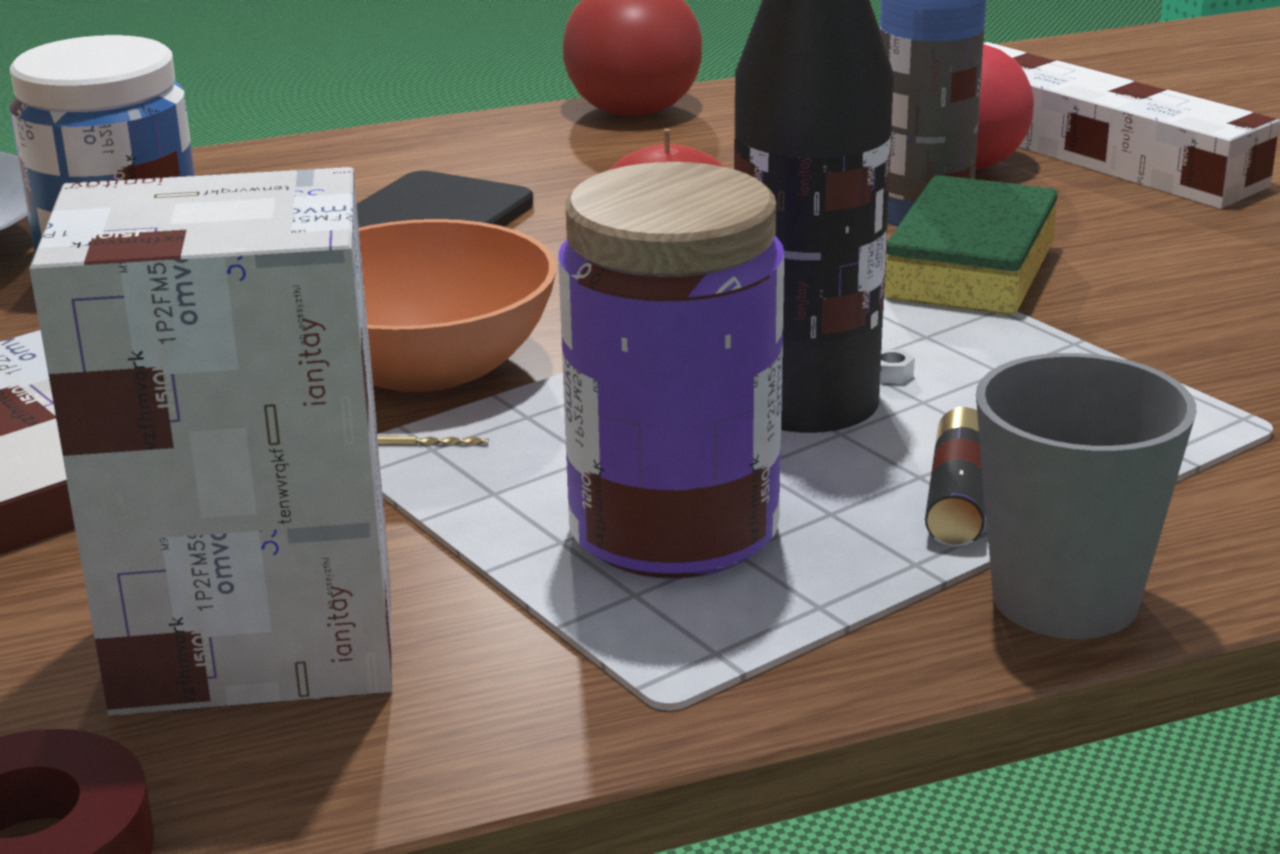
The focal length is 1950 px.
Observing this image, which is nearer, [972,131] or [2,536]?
[2,536]

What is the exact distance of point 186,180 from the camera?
0.606 meters

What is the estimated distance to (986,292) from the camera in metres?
0.869

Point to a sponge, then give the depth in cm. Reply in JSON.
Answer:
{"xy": [971, 244], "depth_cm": 87.4}

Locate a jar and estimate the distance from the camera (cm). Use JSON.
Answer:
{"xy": [672, 367], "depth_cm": 63.6}

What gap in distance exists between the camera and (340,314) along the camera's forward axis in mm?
565

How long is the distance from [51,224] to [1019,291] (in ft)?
1.480

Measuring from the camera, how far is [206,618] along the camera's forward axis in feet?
1.990

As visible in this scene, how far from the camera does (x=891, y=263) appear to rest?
879 mm

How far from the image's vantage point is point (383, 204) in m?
0.992

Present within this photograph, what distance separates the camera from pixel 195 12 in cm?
464.9

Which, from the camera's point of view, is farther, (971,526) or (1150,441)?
(971,526)

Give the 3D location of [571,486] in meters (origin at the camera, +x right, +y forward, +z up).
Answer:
(-0.024, 0.686, -0.021)

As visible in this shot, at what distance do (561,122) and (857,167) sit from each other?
42.5 cm

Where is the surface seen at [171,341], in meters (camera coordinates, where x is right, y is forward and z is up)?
(-0.135, 0.563, 0.025)

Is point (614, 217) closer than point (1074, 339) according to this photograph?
Yes

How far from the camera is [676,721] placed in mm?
612

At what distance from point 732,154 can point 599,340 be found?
453mm

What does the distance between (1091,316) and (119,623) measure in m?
0.468
